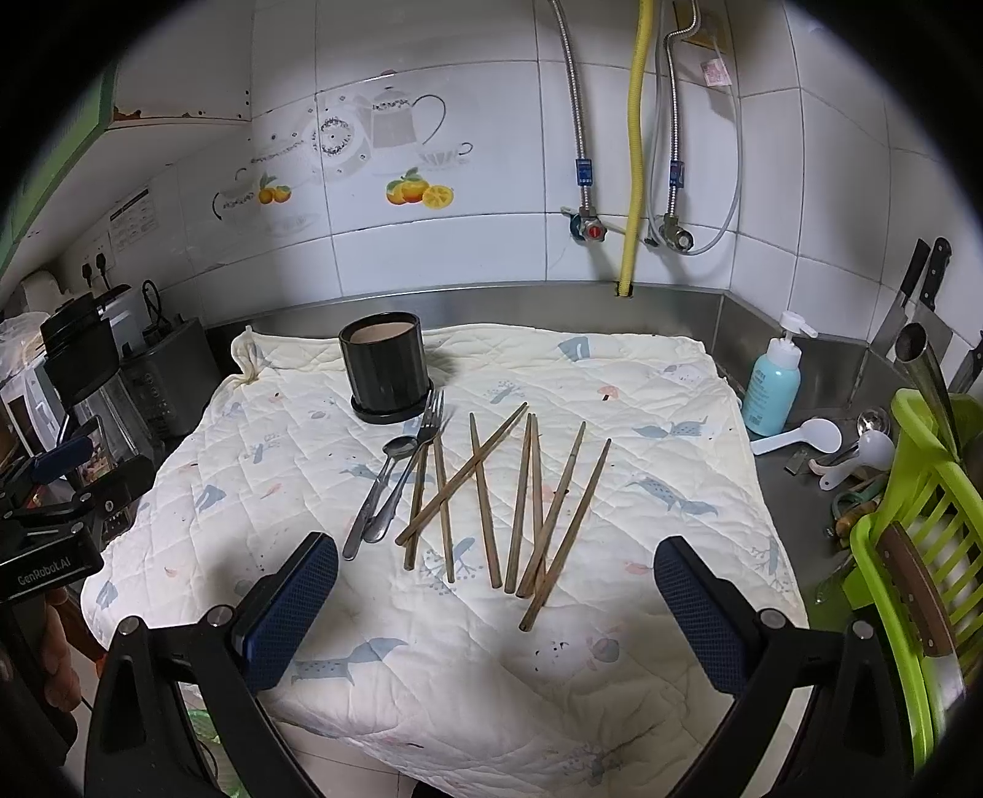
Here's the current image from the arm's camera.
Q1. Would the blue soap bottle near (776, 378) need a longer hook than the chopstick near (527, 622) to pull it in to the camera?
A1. yes

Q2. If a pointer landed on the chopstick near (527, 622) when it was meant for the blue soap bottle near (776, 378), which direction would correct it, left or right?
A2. right

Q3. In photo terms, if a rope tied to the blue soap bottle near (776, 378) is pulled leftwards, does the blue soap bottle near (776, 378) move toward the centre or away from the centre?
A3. toward the centre

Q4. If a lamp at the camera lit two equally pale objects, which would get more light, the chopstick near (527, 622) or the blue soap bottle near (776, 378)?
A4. the chopstick

